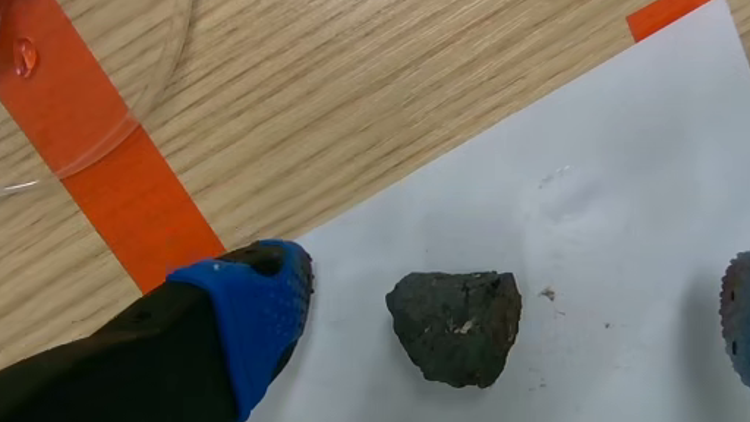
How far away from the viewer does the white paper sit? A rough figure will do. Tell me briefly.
Around 12 cm.
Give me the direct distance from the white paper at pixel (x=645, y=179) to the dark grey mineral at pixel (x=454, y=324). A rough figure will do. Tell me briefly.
Looks like 5 cm.
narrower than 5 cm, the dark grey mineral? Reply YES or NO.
YES
